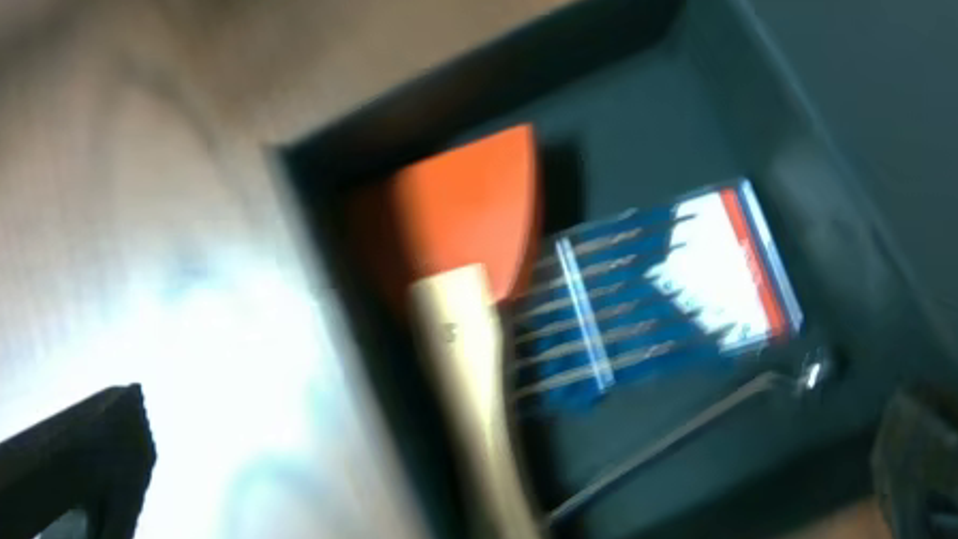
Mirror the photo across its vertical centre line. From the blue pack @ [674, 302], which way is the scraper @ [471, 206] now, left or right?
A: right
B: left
A

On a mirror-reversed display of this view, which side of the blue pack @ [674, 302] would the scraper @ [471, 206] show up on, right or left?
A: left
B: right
B

